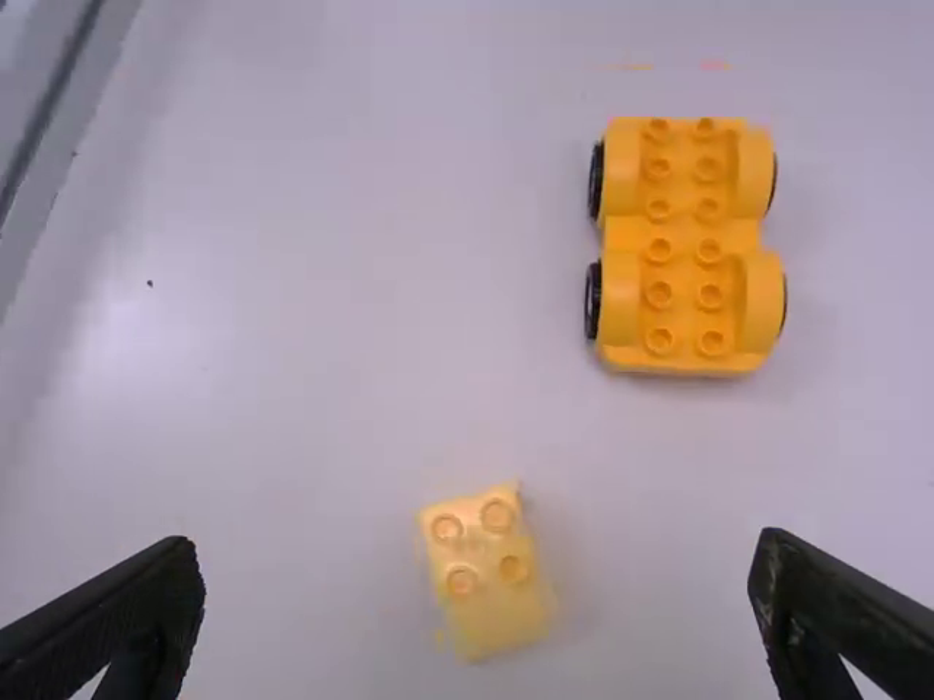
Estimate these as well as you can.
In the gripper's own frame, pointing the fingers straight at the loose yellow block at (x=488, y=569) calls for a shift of 0.005 meters right and 0.058 meters down.
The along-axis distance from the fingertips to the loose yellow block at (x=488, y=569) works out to 0.054 meters.
